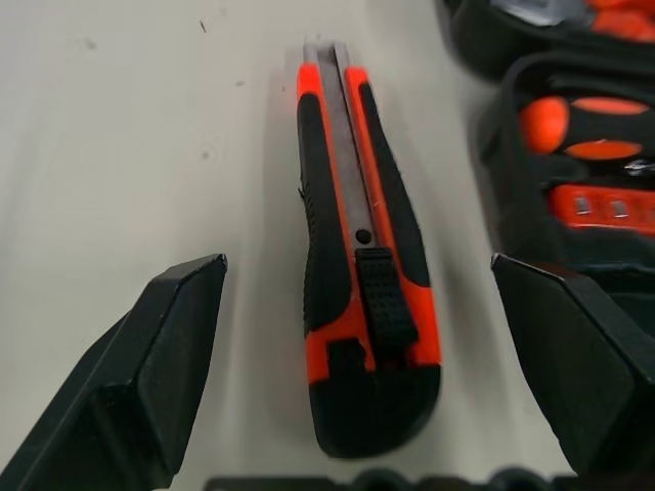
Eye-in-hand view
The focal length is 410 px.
Shifting the screwdriver at (587, 128) which way, left or right in the camera view, would widen the horizontal gap between it and the black-and-orange utility knife at (372, 335)?
A: right
B: left
A
If this photo were mirrored by mistake, on which side of the screwdriver at (587, 128) would the black-and-orange utility knife at (372, 335) appear, right or left?
A: right
B: left
A
If this photo were rotated 180 degrees, which would then sit nearer the bottom edge, the screwdriver at (587, 128) or the black-and-orange utility knife at (372, 335)?
A: the screwdriver
B: the black-and-orange utility knife
A
